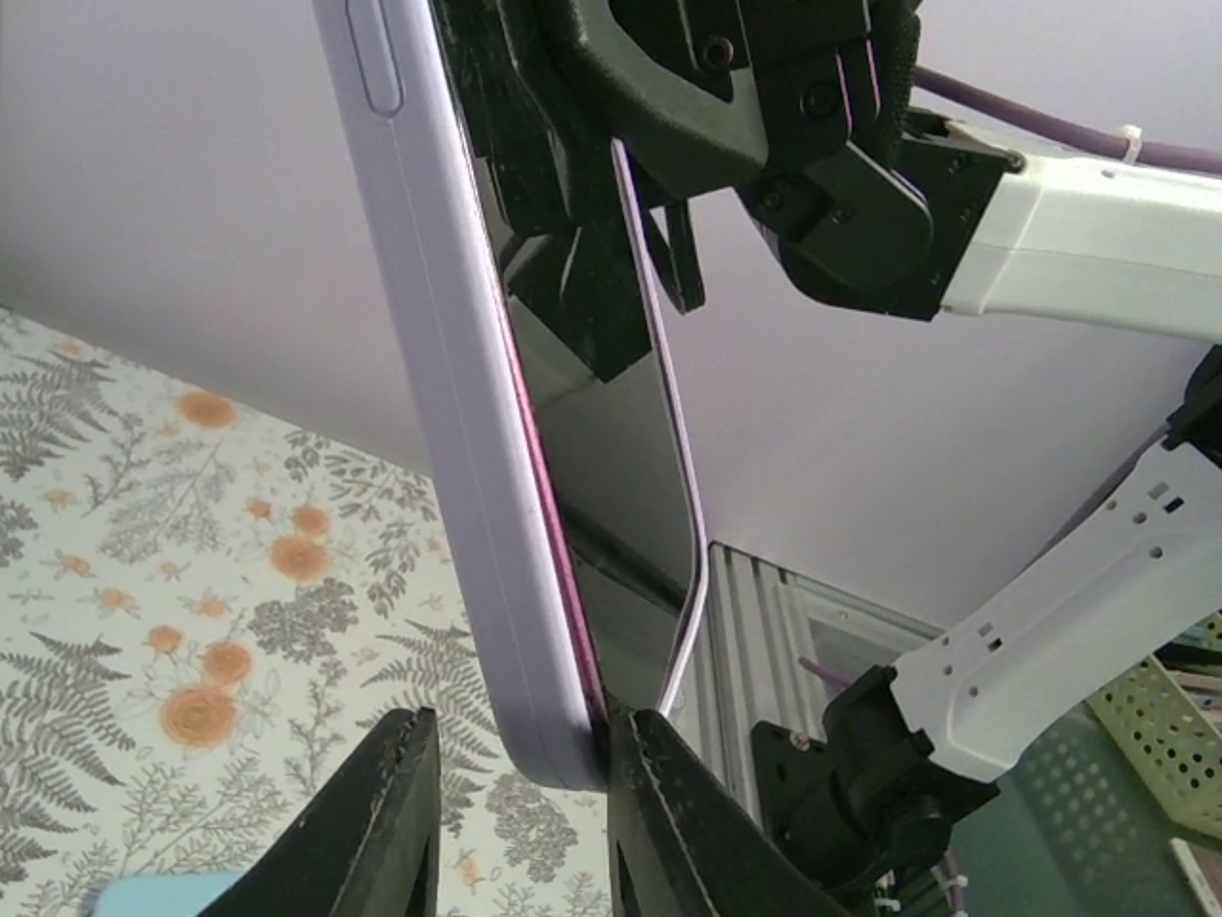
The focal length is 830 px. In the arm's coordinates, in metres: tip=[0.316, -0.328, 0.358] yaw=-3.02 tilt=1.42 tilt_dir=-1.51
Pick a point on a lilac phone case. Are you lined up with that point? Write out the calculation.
Lilac phone case: pixel (451, 383)
Going straight down, the gripper lands at: (525, 755)
Gap right in the image: about -0.021 m
Gap up in the image: about 0.017 m
Image right, in the arm's axes = (cos(yaw), sin(yaw)) = (cos(-3.02), sin(-3.02)) = (-0.993, -0.121)
Image up, in the arm's axes = (-sin(yaw), cos(yaw)) = (0.121, -0.993)
Move = gap right * image right + gap up * image up = -0.021 * (-0.993, -0.121) + 0.017 * (0.121, -0.993) = (0.023, -0.014) m
Target = tip + move = (0.316, -0.328) + (0.023, -0.014) = (0.339, -0.342) m
Length of the move = sqrt(0.023^2 + (-0.014)^2) = 0.027 m
Lined up (within 0.02 m)? 0.027 >= 0.02, so no
